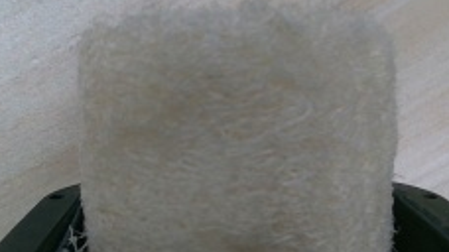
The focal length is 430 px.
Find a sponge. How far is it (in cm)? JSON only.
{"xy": [239, 148], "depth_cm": 6.7}
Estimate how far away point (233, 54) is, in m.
0.064
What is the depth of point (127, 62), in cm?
6.7
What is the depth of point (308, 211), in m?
0.069
